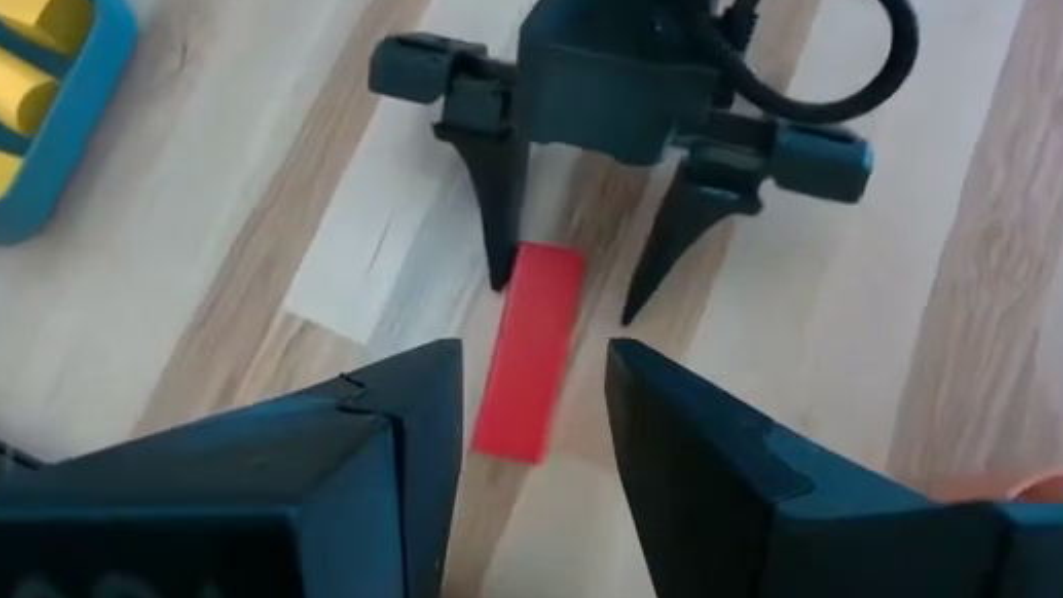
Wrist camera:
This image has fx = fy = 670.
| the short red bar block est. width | 3.1 cm |
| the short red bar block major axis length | 9.3 cm |
